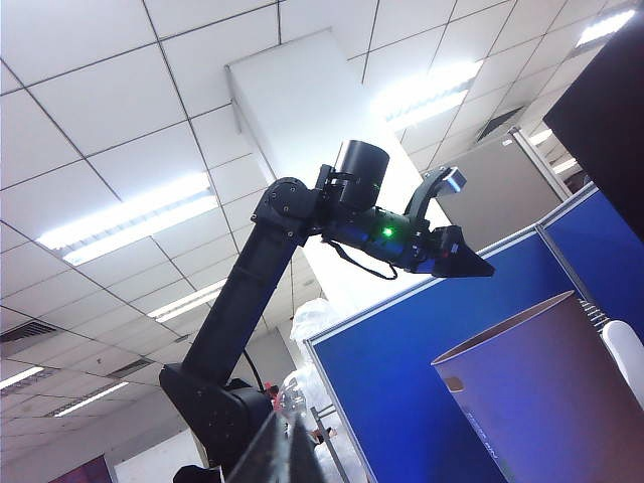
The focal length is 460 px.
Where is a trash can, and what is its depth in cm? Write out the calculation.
Location: (537, 384)
Edge pixels: (487, 450), (619, 373)
Size in the image = sqrt((619 - 487)**2 + (450 - 373)**2) = 153 px
Physical size ~ 16.9 cm
Depth = focal length * physical size / size in the image = 460 * 16.9 / 153 = 50.8 cm
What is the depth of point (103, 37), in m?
1.87
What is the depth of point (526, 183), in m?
2.30
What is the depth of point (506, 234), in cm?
222.5
